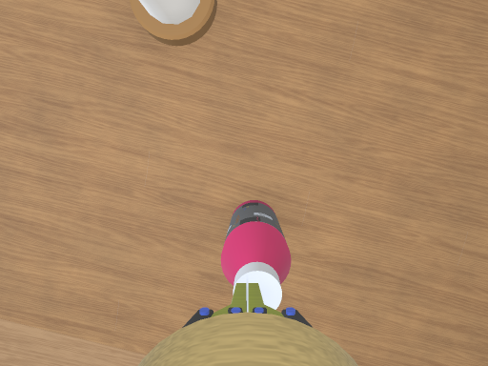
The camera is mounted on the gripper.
Operator: Estimate the straight-line distance from the gripper tips to the bottle. Tell me briefly.
Robot: About 3.3 cm from the bottle.
Operator: The point at (277,30): how far in front of the fingers, along the direction the hand points? Tell me briefly.
Robot: Roughly 15.9 cm.
Operator: Which ways, and how much each, should the gripper shift so its fingertips land on the point at (193,106)? Reply in plain English.
Robot: Roughly 6.2 cm to the left, 14.0 cm up and 16.1 cm forward.
Operator: The point at (277,30), left of the hand or right of it? Answer in a sentence.
Robot: I'd say right.
Operator: TCP to the point at (28,149), side/vertical/depth components? Reply in plain English.
Robot: Approximately 26.1 cm to the left, 9.1 cm up and 16.5 cm forward.
